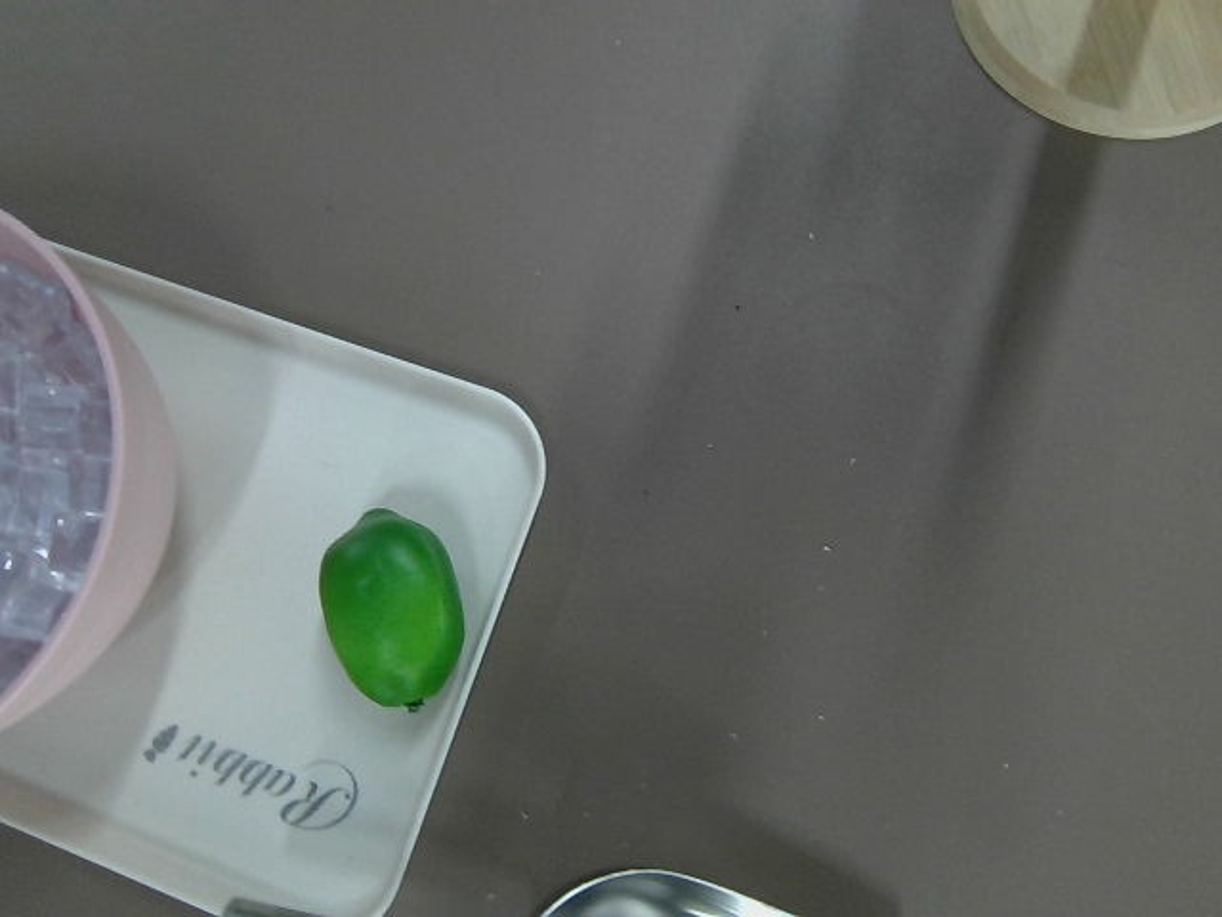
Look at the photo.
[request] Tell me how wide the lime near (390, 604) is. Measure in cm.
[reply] The lime near (390, 604) measures 4.9 centimetres across.
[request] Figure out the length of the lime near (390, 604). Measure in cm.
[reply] At full length, the lime near (390, 604) measures close to 7.5 centimetres.
